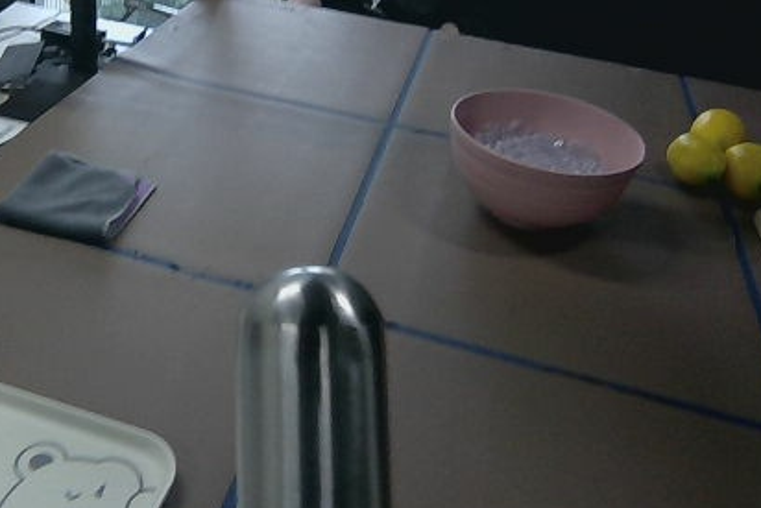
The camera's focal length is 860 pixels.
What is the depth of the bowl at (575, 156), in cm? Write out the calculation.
Physical span ≈ 19.3 cm
Opposite edges: (455, 158), (643, 158)
Span in pixels = 643 − 455 = 188 px
Distance = focal length × physical span ÷ span in pixels = 860 × 19.3 ÷ 188 = 88.3 cm
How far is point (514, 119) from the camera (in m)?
0.995
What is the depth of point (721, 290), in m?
0.832
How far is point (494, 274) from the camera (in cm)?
82.7
